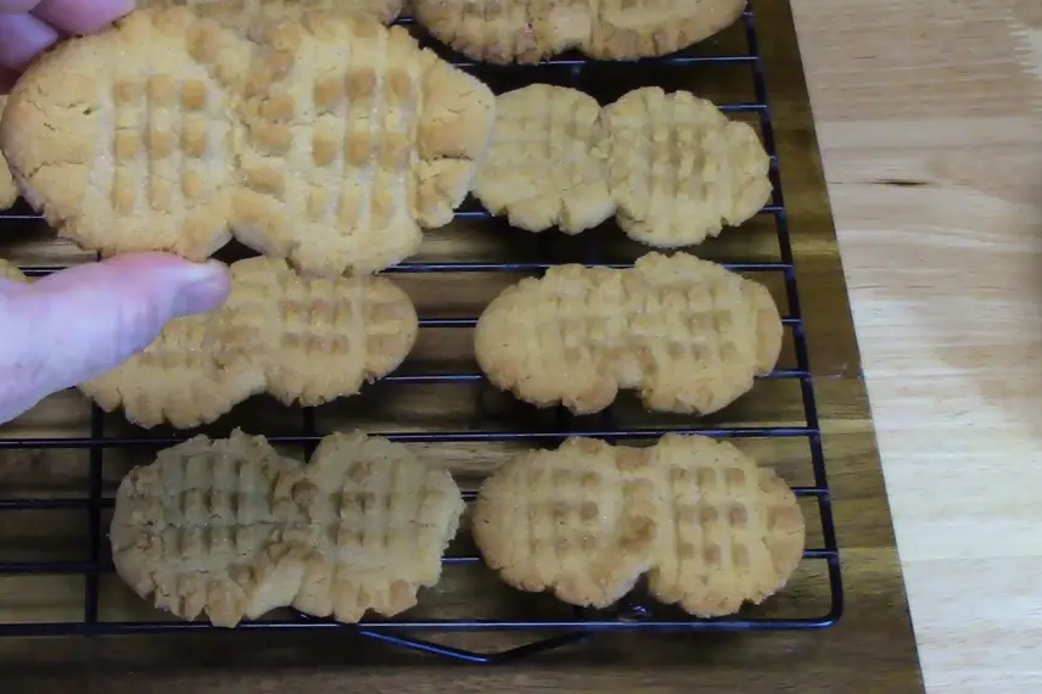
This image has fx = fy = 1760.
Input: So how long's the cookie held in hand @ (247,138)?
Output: It's 11.5cm long.
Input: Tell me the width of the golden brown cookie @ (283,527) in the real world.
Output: My estimate is 4.6cm.
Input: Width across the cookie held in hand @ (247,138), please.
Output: Around 4.8cm, I'd say.
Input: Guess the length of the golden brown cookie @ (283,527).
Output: 9.7cm end to end.
